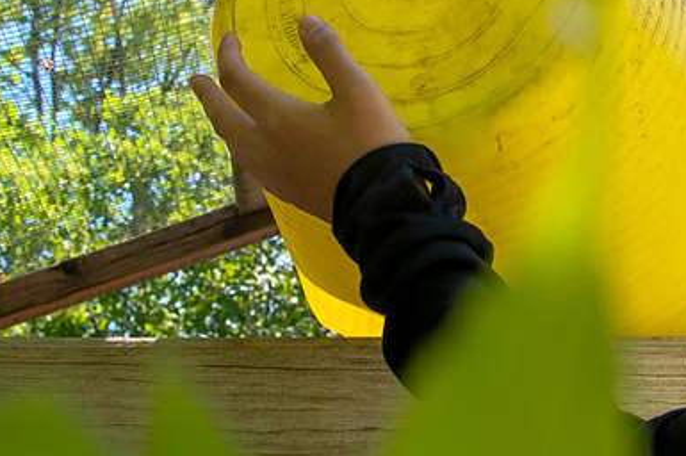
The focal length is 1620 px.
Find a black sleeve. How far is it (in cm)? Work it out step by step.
Position in the image: (408, 244)
Edges: (389, 146), (405, 382)
Apparent size = sqrt((405 - 389)^2 + (382 - 146)^2) = 237 px
True size: about 15.1 cm
Distance = focal length * true size / apparent size = 1620 * 15.1 / 237 = 103.2 cm
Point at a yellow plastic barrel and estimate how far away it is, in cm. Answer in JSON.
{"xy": [503, 63], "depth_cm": 119.0}
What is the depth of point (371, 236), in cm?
105.2
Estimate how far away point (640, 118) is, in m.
1.21
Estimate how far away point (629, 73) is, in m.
1.20
